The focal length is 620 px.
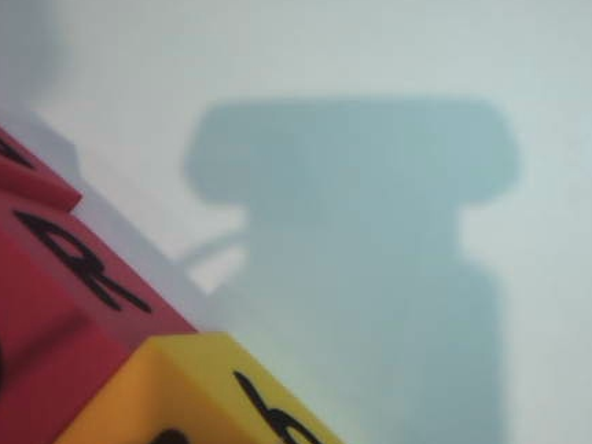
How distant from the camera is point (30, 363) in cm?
11.3

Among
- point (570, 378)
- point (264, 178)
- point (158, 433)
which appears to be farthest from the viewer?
point (264, 178)

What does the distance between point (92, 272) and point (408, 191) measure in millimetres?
76

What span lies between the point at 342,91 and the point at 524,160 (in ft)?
0.162

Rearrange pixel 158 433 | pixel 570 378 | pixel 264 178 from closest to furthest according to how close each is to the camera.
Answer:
pixel 158 433 < pixel 570 378 < pixel 264 178

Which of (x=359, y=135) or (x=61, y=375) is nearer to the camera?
(x=61, y=375)

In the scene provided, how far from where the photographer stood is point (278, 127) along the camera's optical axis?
16.4 centimetres

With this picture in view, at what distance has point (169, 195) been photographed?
0.166 metres

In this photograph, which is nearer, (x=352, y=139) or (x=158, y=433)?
(x=158, y=433)

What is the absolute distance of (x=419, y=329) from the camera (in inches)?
5.90

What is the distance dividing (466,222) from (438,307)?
22mm

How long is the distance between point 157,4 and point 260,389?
10.7 centimetres

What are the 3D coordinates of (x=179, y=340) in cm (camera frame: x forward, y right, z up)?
(12.3, -2.3, -2.3)

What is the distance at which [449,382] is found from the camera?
14.7 cm

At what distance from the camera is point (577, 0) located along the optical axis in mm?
157

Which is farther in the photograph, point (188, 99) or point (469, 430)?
point (188, 99)

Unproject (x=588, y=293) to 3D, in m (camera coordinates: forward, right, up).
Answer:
(0.145, 0.070, -0.017)

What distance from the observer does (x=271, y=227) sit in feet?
0.525

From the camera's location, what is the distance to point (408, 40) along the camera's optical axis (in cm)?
16.2

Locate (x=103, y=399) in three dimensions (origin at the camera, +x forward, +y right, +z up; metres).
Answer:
(0.111, -0.033, -0.031)

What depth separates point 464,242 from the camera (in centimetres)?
15.2

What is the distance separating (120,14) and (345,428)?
0.409 ft

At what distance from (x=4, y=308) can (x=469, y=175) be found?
10.6 cm
